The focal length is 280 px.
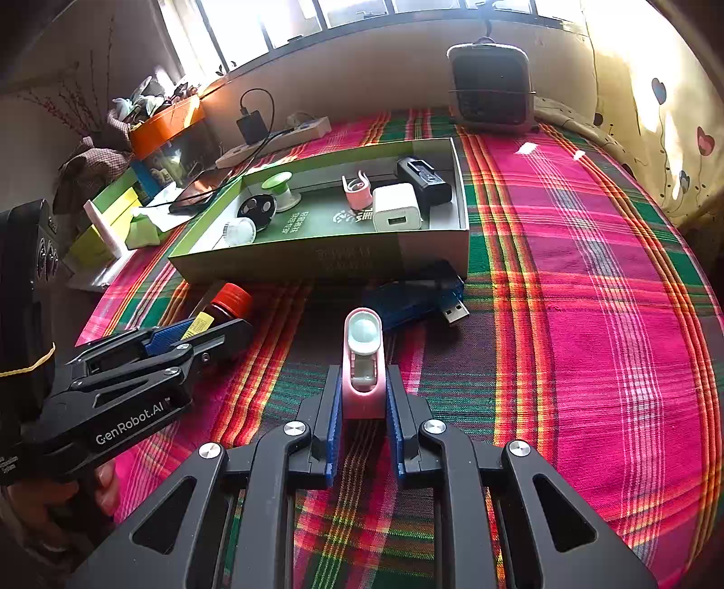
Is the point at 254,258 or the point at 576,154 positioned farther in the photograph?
the point at 576,154

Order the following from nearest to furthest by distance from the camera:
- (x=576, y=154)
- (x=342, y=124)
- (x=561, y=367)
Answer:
(x=561, y=367) → (x=576, y=154) → (x=342, y=124)

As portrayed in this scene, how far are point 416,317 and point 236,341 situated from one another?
10.4cm

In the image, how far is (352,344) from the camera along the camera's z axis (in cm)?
12.2

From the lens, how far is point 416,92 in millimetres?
429

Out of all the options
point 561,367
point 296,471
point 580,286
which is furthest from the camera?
point 580,286

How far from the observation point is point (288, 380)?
14.5cm

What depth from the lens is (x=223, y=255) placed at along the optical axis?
18.6 cm

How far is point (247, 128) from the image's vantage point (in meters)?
0.45

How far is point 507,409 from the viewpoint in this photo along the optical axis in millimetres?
105

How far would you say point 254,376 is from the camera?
0.496 ft

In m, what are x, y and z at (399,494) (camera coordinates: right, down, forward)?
(0.016, 0.079, 0.095)

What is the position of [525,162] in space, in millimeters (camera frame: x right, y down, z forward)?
(178, -153, 234)

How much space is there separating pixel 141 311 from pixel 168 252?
0.11m

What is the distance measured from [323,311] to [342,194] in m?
0.14

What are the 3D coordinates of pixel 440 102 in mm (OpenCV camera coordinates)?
(160, -401, 432)

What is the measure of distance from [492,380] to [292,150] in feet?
1.53

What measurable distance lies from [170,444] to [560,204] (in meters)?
0.34

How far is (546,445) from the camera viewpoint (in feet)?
0.29

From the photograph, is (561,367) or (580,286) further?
(580,286)

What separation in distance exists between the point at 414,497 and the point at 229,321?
138 millimetres

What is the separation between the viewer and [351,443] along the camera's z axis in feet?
0.38

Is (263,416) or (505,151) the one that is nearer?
(263,416)
